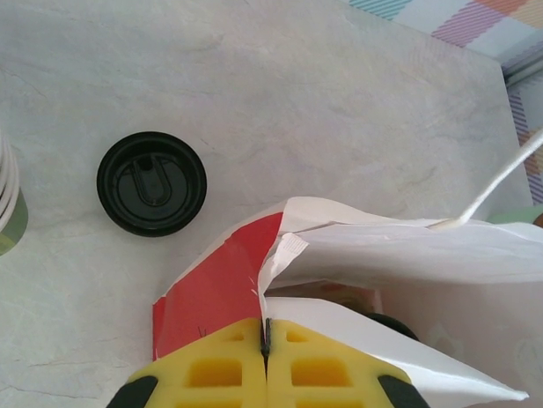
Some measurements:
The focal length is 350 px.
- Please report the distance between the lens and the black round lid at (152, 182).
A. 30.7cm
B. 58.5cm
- A
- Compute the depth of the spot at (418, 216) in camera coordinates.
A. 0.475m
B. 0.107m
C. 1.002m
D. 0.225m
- A
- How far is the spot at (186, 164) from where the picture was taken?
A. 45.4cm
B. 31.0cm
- B
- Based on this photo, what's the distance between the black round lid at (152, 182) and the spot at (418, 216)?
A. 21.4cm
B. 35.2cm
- B
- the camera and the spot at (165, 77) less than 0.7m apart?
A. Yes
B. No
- A
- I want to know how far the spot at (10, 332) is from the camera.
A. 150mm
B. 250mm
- B
